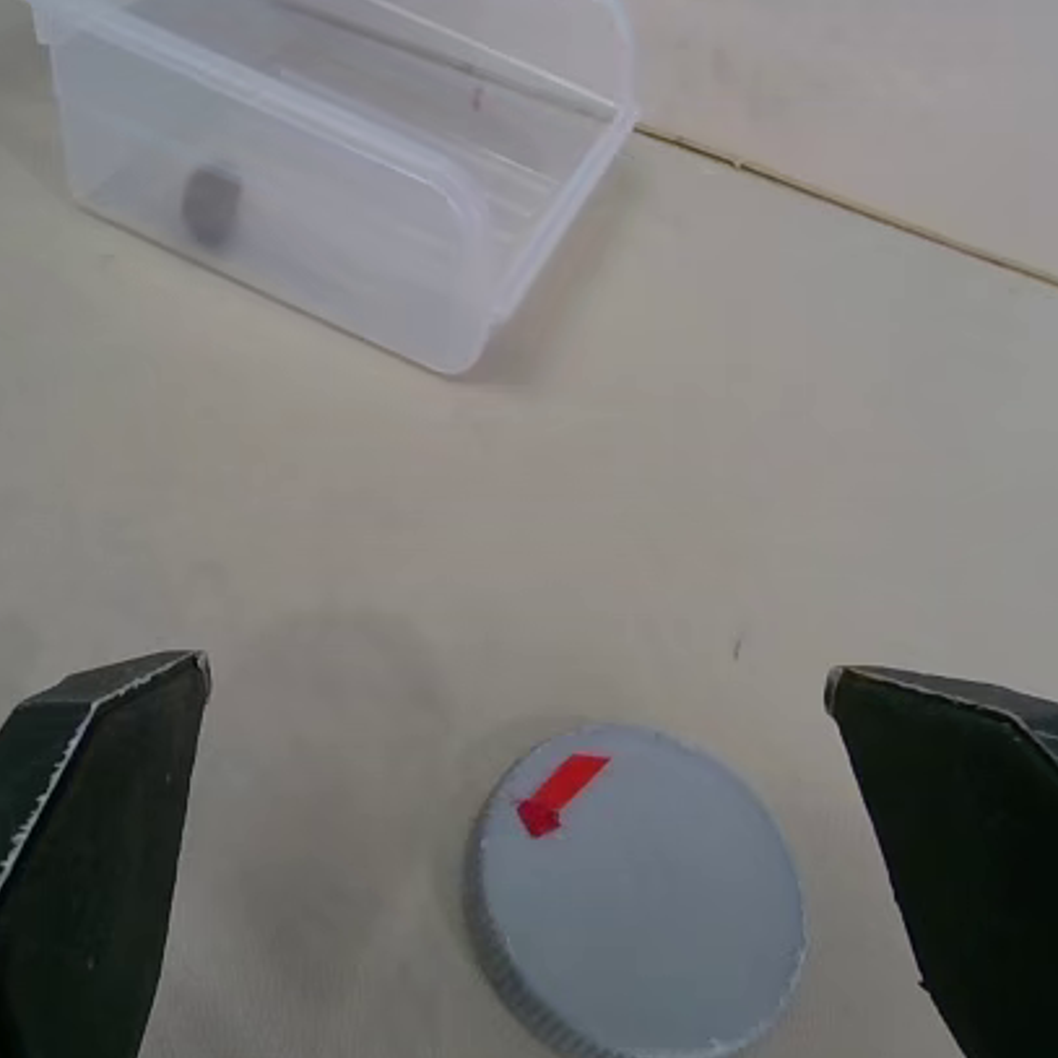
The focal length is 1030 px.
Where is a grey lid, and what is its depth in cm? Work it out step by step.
Pixel: (635, 908)
Opposite edges: (476, 824), (794, 983)
Size in the image = √((794 - 476)² + (983 - 824)²) = 356 px
Physical size ≈ 4.9 cm
Distance from the camera = focal length × physical size / size in the image = 1030 × 4.9 / 356 = 14.2 cm
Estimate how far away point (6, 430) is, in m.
0.17
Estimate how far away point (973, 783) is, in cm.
7.9
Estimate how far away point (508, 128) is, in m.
0.26
